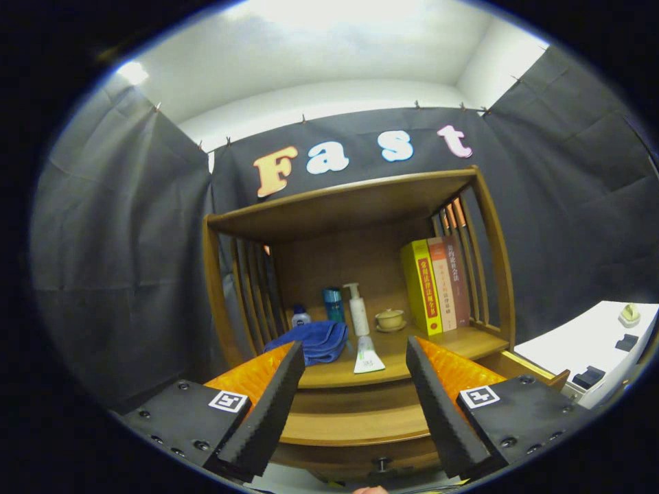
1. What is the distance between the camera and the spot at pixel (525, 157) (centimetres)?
Approximately 90.5cm
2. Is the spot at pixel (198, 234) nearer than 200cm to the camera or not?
Yes
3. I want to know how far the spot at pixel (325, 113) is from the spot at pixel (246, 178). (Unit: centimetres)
Approximately 75.6cm
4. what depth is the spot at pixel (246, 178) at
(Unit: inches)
Approximately 47.6in
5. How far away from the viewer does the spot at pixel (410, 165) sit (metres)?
Approximately 1.054m
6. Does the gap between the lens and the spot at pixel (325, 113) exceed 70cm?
Yes
